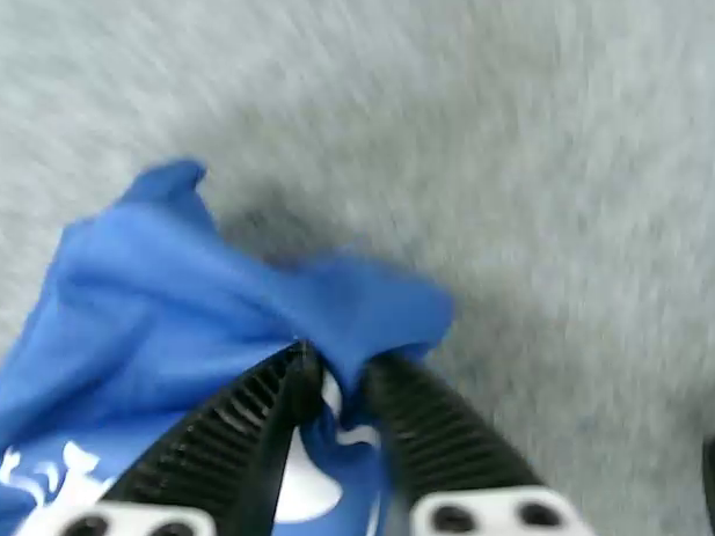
The spot at column 482, row 83 and the spot at column 394, row 434 differ in depth, and the closer of them is the spot at column 394, row 434.
The camera is separated from the spot at column 41, row 225 by 20.9 cm.
Relative to the camera, the spot at column 225, row 439 sits at a depth of 9.4 cm.
The distance between the lens and the spot at column 685, row 500 is 22.3 cm.
From the camera's viewpoint, the closer of the spot at column 484, row 23 and the spot at column 235, row 398 is the spot at column 235, row 398.
